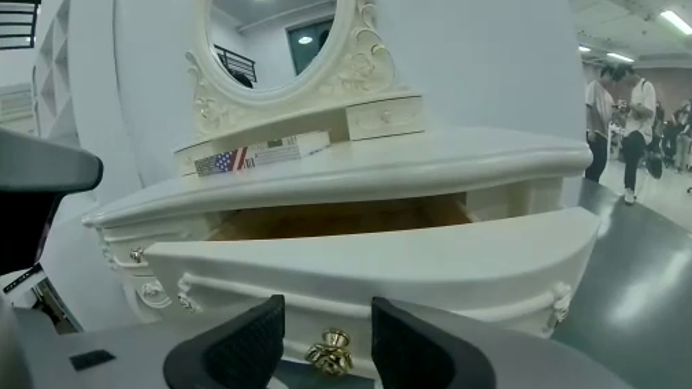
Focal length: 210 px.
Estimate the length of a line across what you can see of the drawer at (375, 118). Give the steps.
Actual size ~ 16.5 cm
Edges: (348, 122), (422, 113)
Apparent size = sqrt((422 - 348)**2 + (122 - 113)**2) = 75 px
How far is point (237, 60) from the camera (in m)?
0.586
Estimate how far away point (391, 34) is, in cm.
46.3
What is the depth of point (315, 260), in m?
0.115
